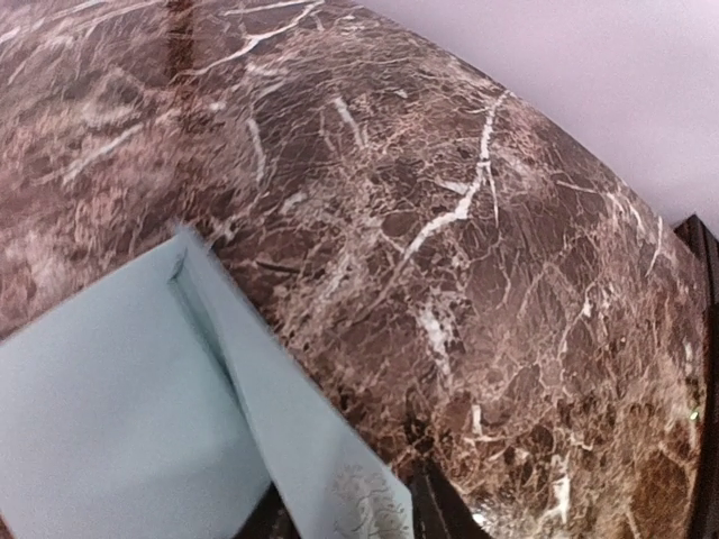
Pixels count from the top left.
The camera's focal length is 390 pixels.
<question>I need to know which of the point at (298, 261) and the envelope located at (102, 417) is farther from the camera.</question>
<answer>the point at (298, 261)</answer>
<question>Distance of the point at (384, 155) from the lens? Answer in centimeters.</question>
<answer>~18.6 centimeters</answer>
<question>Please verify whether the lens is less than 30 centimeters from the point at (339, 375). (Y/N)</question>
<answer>Y</answer>
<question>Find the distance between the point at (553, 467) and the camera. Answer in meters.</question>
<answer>~0.128 meters</answer>
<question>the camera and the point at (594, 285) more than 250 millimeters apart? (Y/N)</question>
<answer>N</answer>
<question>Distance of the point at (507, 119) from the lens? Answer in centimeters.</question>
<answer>~24.0 centimeters</answer>
